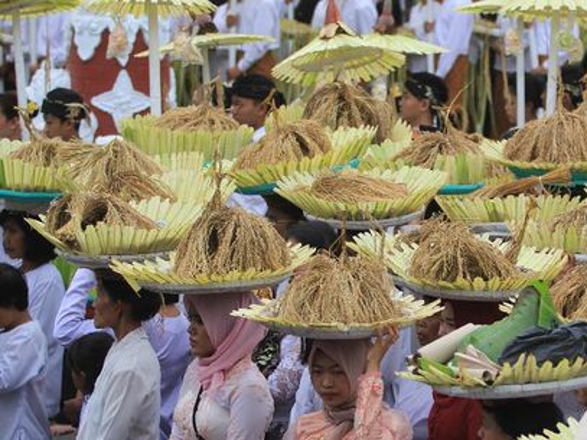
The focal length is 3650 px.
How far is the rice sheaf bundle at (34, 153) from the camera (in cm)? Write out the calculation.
Edges: (5, 157), (55, 161)
True size ≈ 23.1 cm
Apparent size = √((55 - 5)² + (161 - 157)²) = 50 px
Depth = focal length × true size / apparent size = 3650 × 23.1 / 50 = 1686.3 cm
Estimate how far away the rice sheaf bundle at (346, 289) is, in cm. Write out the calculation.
Edges: (276, 313), (401, 313)
True size ≈ 39.6 cm
Apparent size = 401 - 276 = 125 px
Depth = focal length × true size / apparent size = 3650 × 39.6 / 125 = 1156.3 cm
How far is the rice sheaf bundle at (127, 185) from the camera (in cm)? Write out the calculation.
Edges: (90, 188), (168, 188)
True size ≈ 32.4 cm
Apparent size = 168 - 90 = 78 px
Depth = focal length × true size / apparent size = 3650 × 32.4 / 78 = 1516.2 cm
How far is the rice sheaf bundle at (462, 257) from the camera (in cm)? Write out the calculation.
Edges: (410, 274), (513, 263)
True size ≈ 35.7 cm
Apparent size = √((513 - 410)² + (274 - 263)²) = 104 px
Depth = focal length × true size / apparent size = 3650 × 35.7 / 104 = 1252.9 cm
